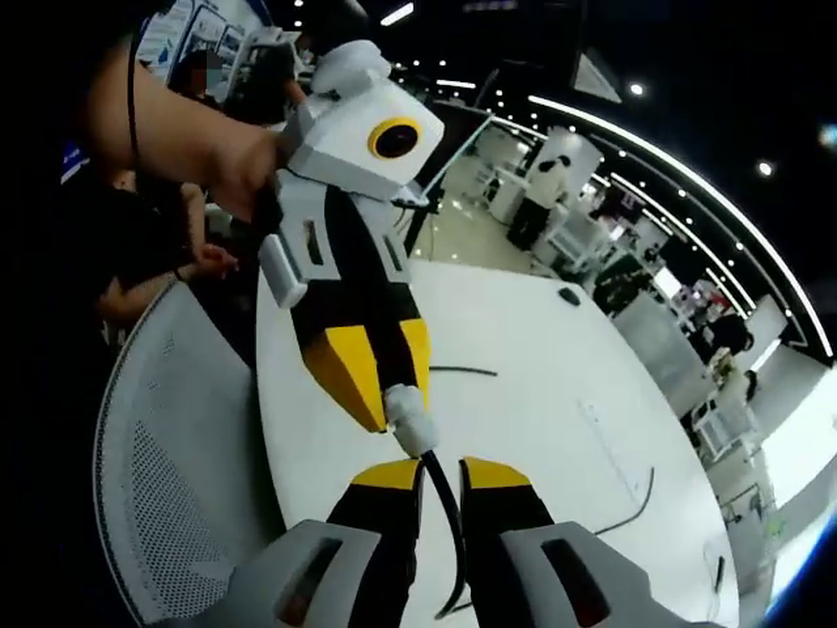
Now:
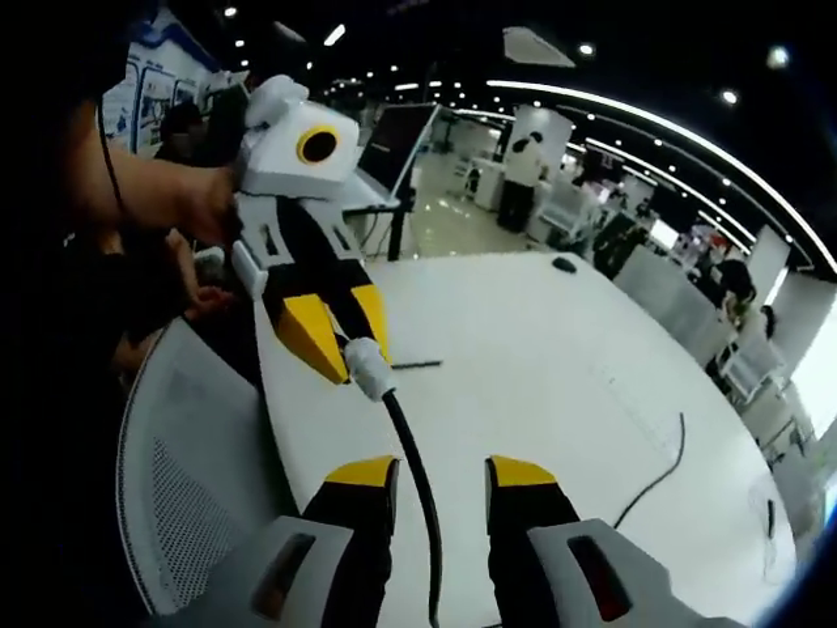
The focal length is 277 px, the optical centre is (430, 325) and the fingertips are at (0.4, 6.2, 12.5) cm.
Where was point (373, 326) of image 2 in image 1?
[417, 369]
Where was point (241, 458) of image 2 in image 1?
[226, 443]
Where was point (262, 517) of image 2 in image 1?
[244, 511]
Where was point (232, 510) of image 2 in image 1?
[212, 503]
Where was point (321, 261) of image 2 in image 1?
[369, 280]
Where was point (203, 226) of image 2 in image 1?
[229, 194]
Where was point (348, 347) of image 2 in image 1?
[391, 394]
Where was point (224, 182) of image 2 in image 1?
[267, 151]
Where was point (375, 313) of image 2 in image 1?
[421, 355]
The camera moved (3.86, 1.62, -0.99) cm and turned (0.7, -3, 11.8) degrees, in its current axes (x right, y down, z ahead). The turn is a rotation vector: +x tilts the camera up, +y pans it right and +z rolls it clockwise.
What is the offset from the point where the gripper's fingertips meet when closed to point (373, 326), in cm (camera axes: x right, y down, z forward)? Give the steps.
In image 1: (417, 369)
Lens distortion: small
With the camera's turn undone = (417, 369) rotated by (-0.7, 3, -11.8) degrees = (441, 373)
Disparity in x = 441 - 373 = 68 px
Pixels from centre = 441 - 430 = 11 px
Depth = (focal length * move right - pixels from centre * move ahead) / disparity = (277 * 3.86 - 11 * (-0.99)) / 68 = (1069.22 - (-10.89)) / 68 = 1080.11 / 68 = 15.9 cm
Right of the camera = (x - centre x) * depth / focal length = (373 - 430) * 15.9 / 277 = -3.3 cm
Down from the camera = (y - centre y) * depth / focal length = (326 - 325) * 15.9 / 277 = 0.1 cm
Offset = (right, down, depth) - fingertips = (-3.3, 0.1, 15.9) - (0.4, 6.2, 12.5) = (-3.7, -6.1, 3.4) cm
Between the fingers? no
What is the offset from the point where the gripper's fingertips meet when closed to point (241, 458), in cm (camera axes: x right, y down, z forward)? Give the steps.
In image 1: (226, 443)
Lens distortion: too large to triangulate
Depth by eye ≈ 23.0 cm
Right of the camera ≈ -21.2 cm
Down from the camera ≈ 15.0 cm
Offset = (right, down, depth) - fingertips = (-21.2, 15.0, 23.0) - (0.4, 6.2, 12.5) = (-21.6, 8.8, 10.5) cm
Between the fingers? no
